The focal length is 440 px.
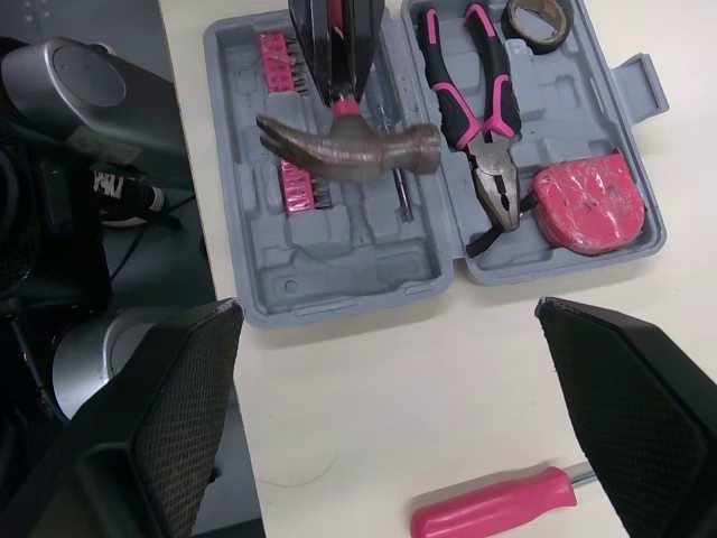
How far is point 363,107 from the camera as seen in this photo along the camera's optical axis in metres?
0.27

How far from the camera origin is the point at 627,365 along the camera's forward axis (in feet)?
0.23

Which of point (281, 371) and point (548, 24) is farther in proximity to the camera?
point (548, 24)

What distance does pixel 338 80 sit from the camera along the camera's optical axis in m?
0.19

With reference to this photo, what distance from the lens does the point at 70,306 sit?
304 mm

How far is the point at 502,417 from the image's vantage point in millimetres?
245

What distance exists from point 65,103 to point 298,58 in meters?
0.20

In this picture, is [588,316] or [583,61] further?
[583,61]

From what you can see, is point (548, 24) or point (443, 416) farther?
point (548, 24)

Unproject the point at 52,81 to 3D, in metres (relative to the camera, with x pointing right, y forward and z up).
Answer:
(-0.232, 0.329, 0.144)

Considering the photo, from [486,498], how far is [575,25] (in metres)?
0.29

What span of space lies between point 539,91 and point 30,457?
40.1 cm

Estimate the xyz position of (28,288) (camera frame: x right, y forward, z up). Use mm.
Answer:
(-209, 275, -11)

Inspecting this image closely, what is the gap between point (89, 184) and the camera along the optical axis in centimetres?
32.2

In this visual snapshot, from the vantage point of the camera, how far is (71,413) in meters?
0.28

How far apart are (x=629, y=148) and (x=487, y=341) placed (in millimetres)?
145

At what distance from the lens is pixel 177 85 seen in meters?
0.28

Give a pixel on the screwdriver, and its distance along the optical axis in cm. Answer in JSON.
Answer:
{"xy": [494, 507], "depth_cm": 22.0}
